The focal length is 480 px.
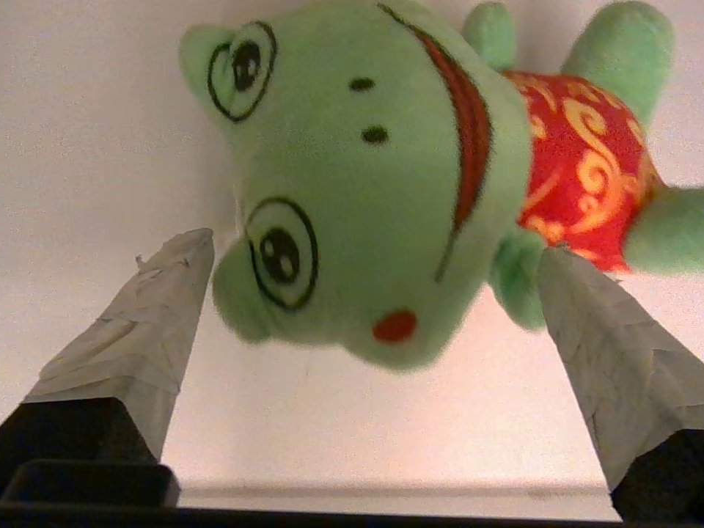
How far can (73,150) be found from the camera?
0.185 metres

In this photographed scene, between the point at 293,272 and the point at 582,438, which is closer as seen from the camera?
the point at 293,272

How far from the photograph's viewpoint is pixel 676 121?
0.825 ft

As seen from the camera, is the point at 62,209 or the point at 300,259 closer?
the point at 300,259

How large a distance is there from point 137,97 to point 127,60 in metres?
0.016

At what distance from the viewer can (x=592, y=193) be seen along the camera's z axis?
0.551ft

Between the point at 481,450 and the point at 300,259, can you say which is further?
the point at 481,450

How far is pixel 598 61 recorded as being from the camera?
19.4 cm

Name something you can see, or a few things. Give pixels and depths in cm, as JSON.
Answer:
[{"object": "shelf", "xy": [46, 146], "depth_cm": 18.3}]

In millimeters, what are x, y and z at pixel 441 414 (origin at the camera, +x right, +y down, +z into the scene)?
(38, 65, 207)

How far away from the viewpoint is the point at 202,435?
0.185 meters

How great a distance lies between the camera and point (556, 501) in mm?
217

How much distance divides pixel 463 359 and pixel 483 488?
5.7cm

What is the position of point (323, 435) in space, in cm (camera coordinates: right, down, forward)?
(-1.2, 7.1, 19.6)

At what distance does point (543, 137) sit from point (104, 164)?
0.544ft

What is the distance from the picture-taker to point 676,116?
0.252 m

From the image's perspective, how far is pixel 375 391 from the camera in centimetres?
20.2

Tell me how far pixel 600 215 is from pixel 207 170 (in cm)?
15.1
